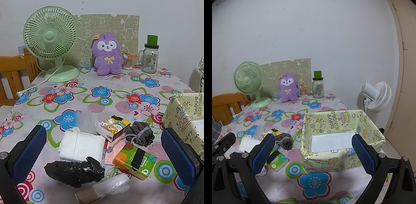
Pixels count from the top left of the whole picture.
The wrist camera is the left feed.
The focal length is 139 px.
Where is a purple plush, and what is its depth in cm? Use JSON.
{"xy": [107, 54], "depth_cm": 63.2}
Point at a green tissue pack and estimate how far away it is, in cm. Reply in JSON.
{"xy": [135, 160], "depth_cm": 22.5}
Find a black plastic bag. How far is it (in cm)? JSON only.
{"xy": [75, 173], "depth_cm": 19.6}
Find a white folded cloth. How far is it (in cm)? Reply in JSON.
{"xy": [81, 147], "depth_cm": 26.2}
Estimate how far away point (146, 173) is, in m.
0.202
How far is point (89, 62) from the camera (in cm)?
76.7
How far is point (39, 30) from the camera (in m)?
0.448
